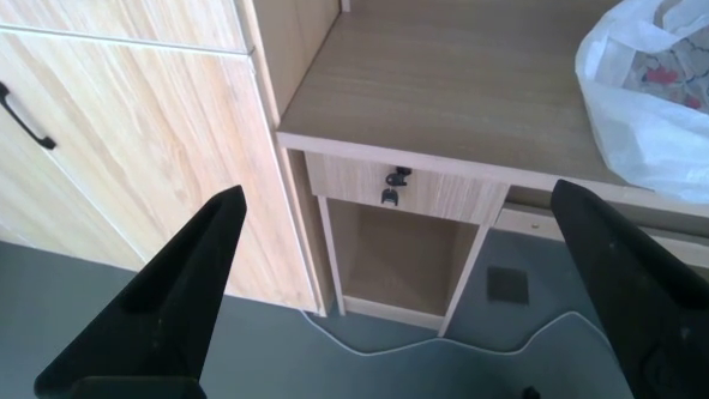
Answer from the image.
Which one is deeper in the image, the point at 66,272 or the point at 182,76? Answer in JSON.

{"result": "point at 66,272"}

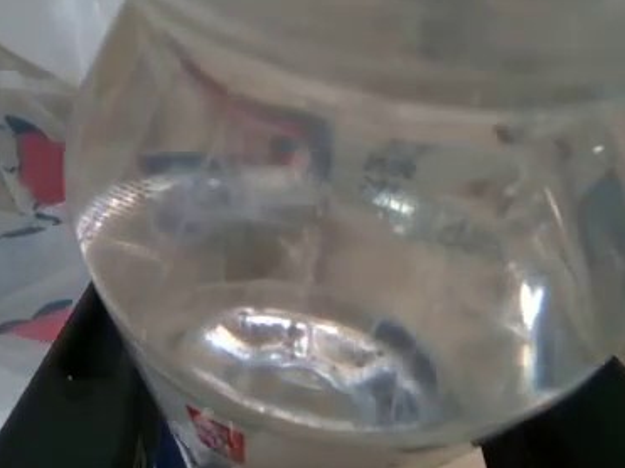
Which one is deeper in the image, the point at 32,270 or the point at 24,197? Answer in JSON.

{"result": "point at 24,197"}

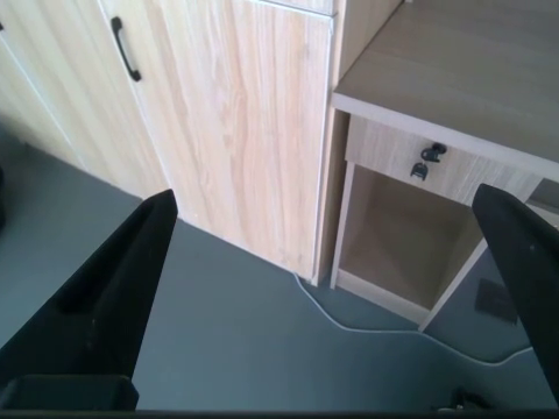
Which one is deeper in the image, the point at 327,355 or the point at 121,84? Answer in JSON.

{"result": "point at 327,355"}

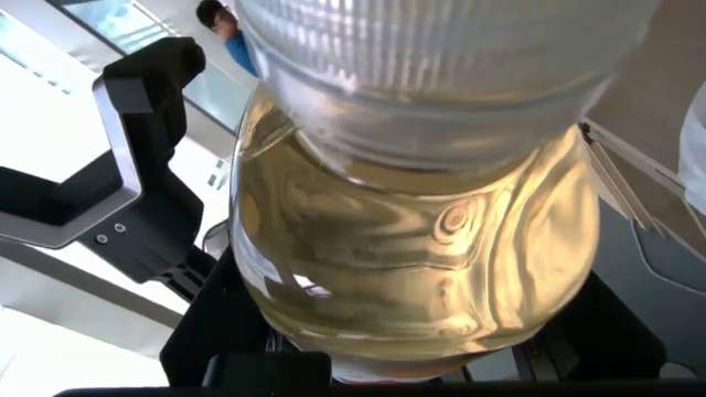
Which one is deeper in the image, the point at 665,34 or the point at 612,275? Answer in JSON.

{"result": "point at 612,275"}

